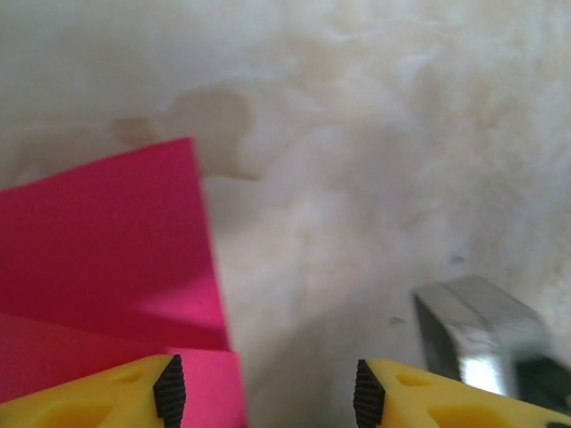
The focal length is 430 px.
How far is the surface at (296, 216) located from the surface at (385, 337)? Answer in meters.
About 0.08 m, straight-line.
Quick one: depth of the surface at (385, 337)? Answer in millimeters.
Roughly 191 mm from the viewpoint.
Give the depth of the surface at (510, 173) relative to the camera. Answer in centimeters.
I'd estimate 24 cm.
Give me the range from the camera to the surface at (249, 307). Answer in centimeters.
13 cm from the camera.
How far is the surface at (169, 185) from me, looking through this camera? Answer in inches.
4 in, roughly.
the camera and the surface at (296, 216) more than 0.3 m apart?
Nope
